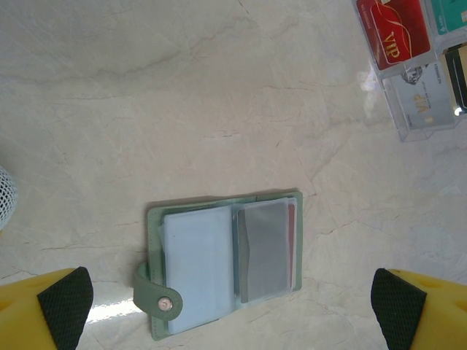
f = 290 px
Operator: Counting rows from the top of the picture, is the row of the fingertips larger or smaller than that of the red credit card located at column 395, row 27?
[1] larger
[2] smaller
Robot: [1] larger
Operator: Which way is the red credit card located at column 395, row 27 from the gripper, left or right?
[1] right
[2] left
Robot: [1] right
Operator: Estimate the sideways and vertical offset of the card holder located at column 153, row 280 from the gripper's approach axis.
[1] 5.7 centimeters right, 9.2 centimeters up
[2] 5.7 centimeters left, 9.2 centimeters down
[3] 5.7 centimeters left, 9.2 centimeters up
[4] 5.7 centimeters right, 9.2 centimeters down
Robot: [2] 5.7 centimeters left, 9.2 centimeters down
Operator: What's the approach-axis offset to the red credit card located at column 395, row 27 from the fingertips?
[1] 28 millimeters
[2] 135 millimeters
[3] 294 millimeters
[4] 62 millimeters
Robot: [3] 294 millimeters
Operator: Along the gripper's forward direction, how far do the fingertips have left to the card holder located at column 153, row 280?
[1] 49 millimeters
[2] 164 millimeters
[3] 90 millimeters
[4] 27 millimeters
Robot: [3] 90 millimeters
